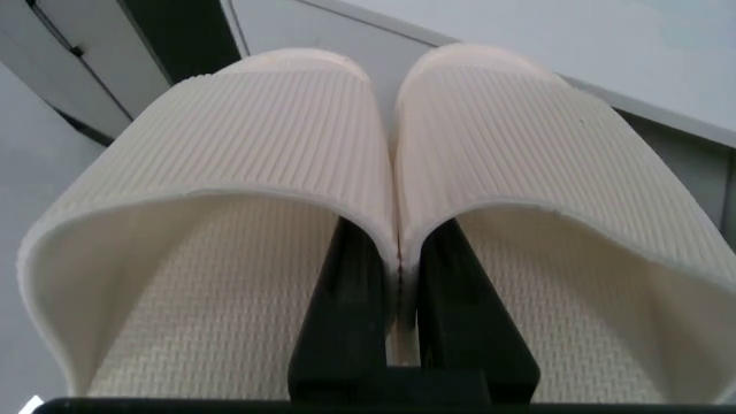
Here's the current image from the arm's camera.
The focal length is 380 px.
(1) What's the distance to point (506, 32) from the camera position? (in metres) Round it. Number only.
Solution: 0.32
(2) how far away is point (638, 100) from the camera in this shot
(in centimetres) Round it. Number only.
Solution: 28
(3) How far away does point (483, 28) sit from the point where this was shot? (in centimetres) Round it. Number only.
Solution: 32
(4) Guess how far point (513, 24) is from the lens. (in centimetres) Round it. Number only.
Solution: 33
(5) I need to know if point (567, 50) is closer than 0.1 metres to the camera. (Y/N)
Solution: N
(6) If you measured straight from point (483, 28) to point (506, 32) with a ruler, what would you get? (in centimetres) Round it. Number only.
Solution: 2
